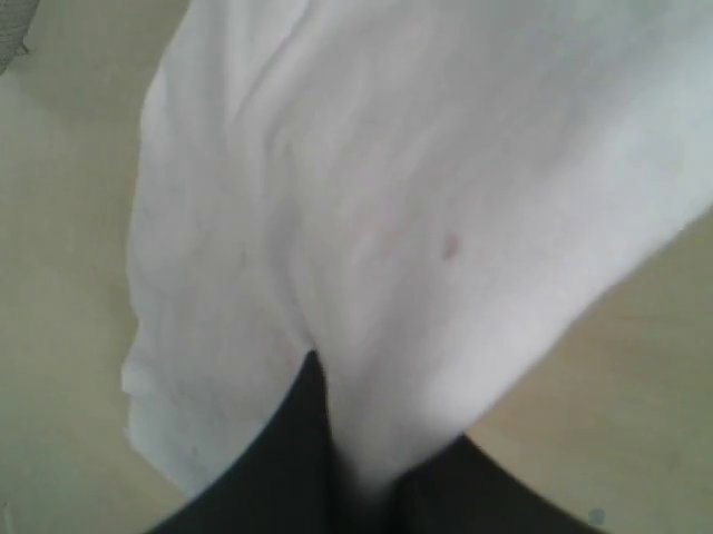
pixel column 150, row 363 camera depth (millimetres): 327
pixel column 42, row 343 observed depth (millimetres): 425
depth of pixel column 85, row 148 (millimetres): 382
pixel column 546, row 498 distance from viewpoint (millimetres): 66
